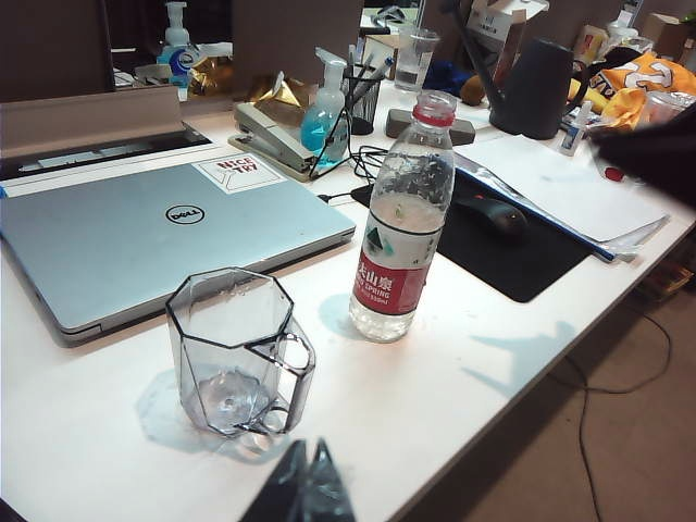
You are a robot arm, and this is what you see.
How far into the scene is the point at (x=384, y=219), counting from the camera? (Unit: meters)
From the viewpoint of this photo, the point at (x=384, y=219) is 0.393 meters away.
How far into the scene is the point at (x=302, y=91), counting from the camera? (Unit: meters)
From the viewpoint of this photo, the point at (x=302, y=91) is 0.873 meters away.
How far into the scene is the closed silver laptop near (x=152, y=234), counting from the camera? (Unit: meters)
From the viewpoint of this photo, the closed silver laptop near (x=152, y=234) is 0.508 meters away.
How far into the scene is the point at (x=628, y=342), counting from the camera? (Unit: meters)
From the viewpoint of this photo, the point at (x=628, y=342) is 1.820 meters away.
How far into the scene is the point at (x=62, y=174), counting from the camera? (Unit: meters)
From the viewpoint of this photo, the point at (x=62, y=174) is 0.610 meters away.
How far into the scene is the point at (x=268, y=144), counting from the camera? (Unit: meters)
From the viewpoint of this photo, the point at (x=268, y=144) is 0.726 meters away.
